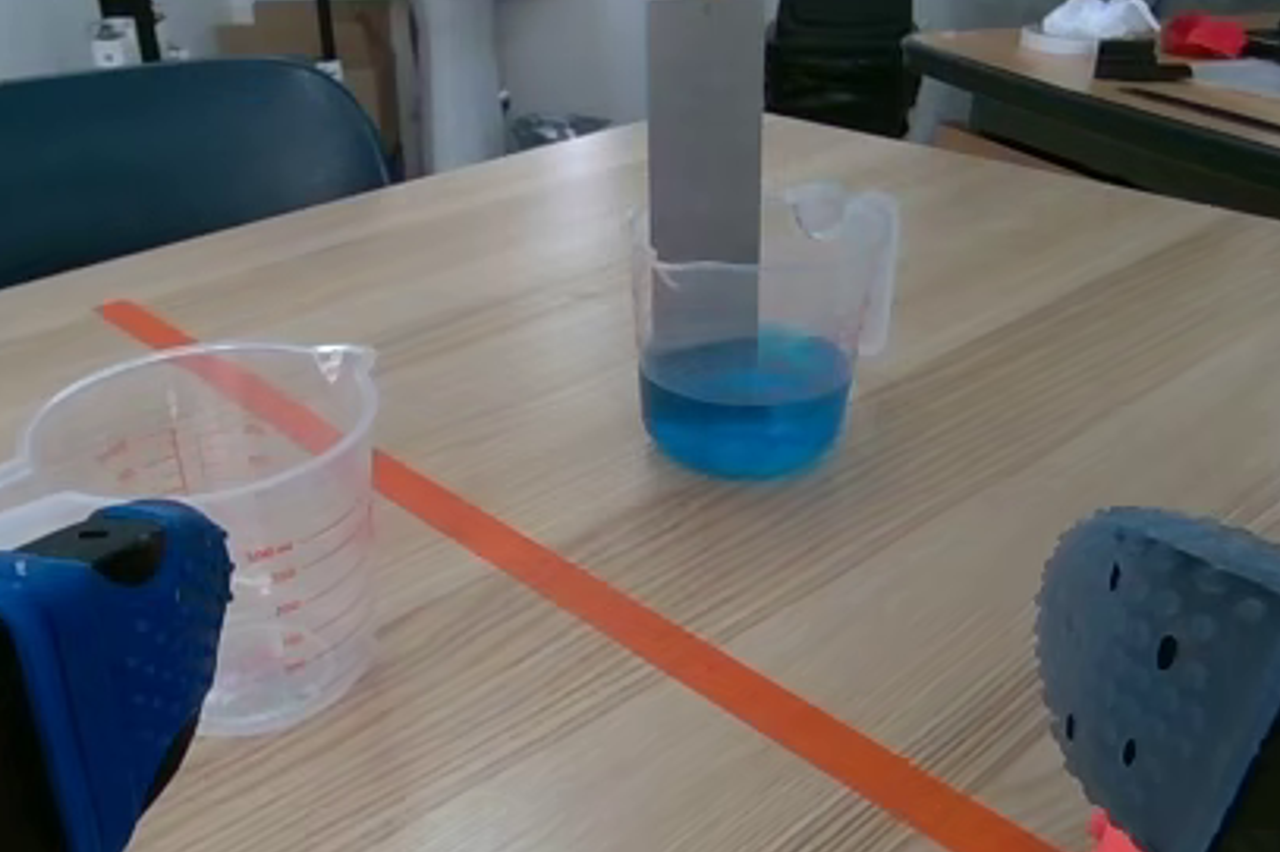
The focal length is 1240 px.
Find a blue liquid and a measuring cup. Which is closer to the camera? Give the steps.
Blue liquid: pixel (753, 407), depth ~ 44.0 cm
Measuring cup: pixel (243, 432), depth ~ 36.3 cm
Depths: 36.3 < 44.0
Closer: measuring cup
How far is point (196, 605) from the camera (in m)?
0.115
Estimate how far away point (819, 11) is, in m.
2.311
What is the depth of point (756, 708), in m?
0.352
